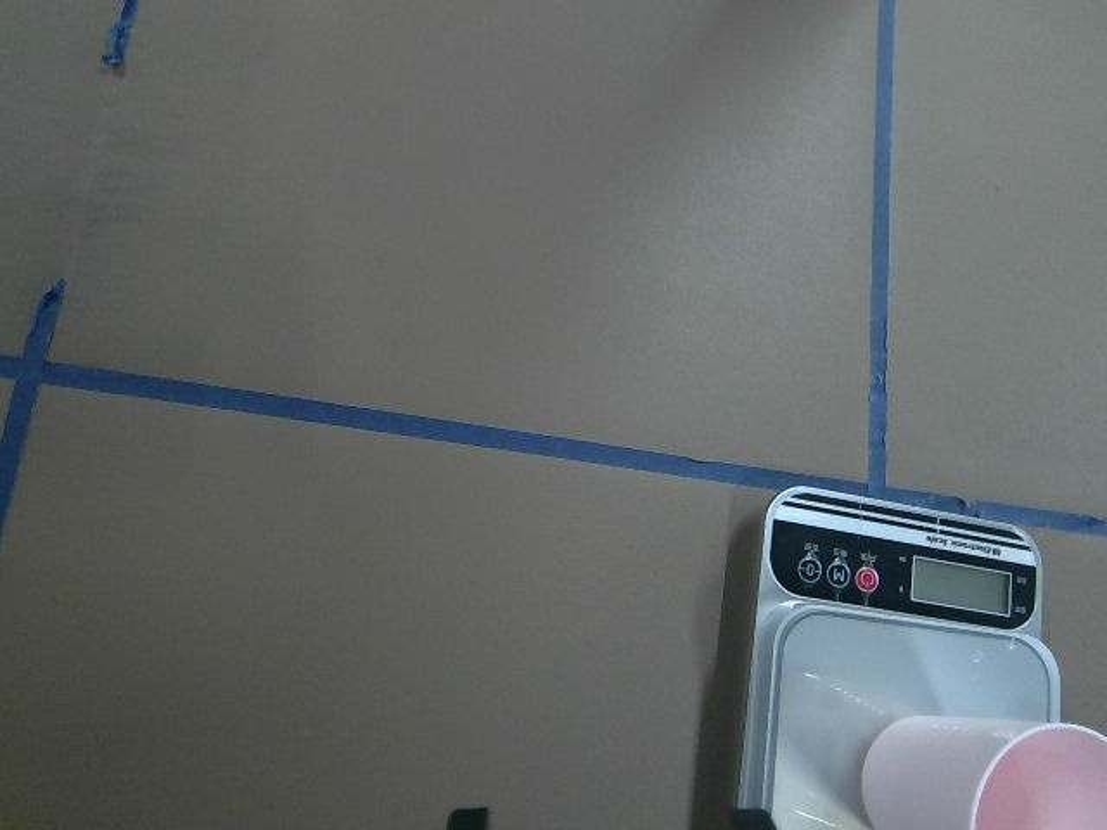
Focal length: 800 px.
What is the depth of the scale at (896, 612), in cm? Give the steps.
True size ≈ 14.7 cm
Edge pixels: (752, 654), (1059, 683)
Size in pixels = √((1059 − 752)² + (683 − 654)²) = 308 px
Depth = focal length × true size / size in pixels = 800 × 14.7 / 308 = 38.2 cm
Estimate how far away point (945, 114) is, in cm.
46.2
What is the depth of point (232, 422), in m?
0.359
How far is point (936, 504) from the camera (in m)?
0.416
